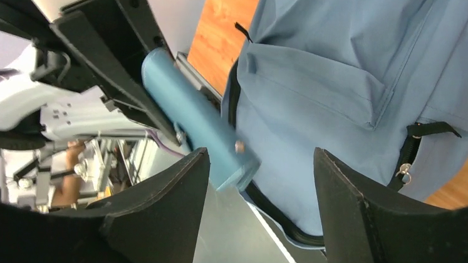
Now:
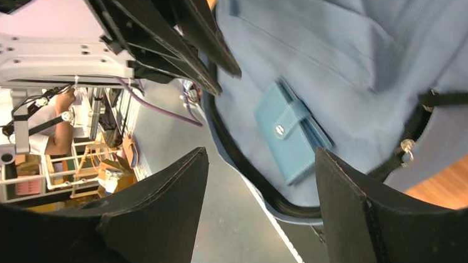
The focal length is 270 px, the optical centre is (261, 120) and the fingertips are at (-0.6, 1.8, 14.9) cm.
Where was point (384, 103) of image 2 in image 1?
[381, 136]
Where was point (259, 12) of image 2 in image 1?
[275, 69]
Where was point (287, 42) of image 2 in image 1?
[299, 91]
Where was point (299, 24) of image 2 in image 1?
[308, 77]
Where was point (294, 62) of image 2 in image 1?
[305, 109]
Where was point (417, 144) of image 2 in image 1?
[413, 166]
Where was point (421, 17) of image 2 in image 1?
[403, 69]
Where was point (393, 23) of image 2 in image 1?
[383, 74]
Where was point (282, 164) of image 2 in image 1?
[298, 199]
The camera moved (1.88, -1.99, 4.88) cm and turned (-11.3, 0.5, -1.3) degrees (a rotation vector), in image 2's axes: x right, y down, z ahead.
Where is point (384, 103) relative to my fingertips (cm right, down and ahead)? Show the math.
Same point in image 1: (381, 136)
Lens distortion: small
Corrected for the turn = (381, 136) rotated by (11.3, -0.5, 1.3) degrees = (379, 85)
Shift in y = 85 - 103 = -18 px
Pixels from centre = 85 - 120 = -35 px
Depth = (focal length * move down - pixels from centre * move ahead) / shift = (270 * (-1.99) - (-35) * 4.88) / (-18) = (-537.3 - (-170.8)) / (-18) = -366.5 / (-18) = 20.4 cm
Right of the camera = (x - centre x) * depth / focal length = (384 - 261) * 20.4 / 270 = 9.3 cm
Down from the camera = (y - centre y) * depth / focal length = (103 - 120) * 20.4 / 270 = -1.3 cm
From the fingertips = (right, down, depth) - fingertips = (9.3, -1.3, 20.4) - (-0.6, 1.8, 14.9) = (9.9, -3.1, 5.5) cm
Between the fingers? no
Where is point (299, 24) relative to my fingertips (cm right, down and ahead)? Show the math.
Same point in image 1: (308, 77)
Lens distortion: small
Corrected for the turn = (308, 77) rotated by (11.3, -0.5, 1.3) degrees = (310, 21)
Shift in x = 310 - 299 = 11 px
Pixels from centre = 310 - 261 = 49 px
Depth = (focal length * move right - pixels from centre * move ahead) / shift = (270 * 1.88 - 49 * 4.88) / 11 = (507.6 - 239.12) / 11 = 268.48 / 11 = 24.4 cm
Right of the camera = (x - centre x) * depth / focal length = (299 - 261) * 24.4 / 270 = 3.4 cm
Down from the camera = (y - centre y) * depth / focal length = (24 - 120) * 24.4 / 270 = -8.7 cm
From the fingertips = (right, down, depth) - fingertips = (3.4, -8.7, 24.4) - (-0.6, 1.8, 14.9) = (4.0, -10.5, 9.5) cm
Between the fingers? no
